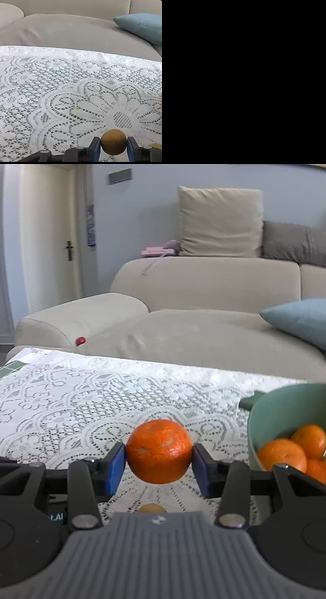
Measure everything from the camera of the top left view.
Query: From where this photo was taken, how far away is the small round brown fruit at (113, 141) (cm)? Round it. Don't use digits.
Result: thirteen centimetres
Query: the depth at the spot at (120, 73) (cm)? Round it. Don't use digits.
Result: thirty-seven centimetres
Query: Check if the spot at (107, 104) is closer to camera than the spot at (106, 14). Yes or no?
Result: yes
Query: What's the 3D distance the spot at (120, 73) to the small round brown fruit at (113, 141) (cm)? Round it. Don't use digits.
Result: twenty-five centimetres
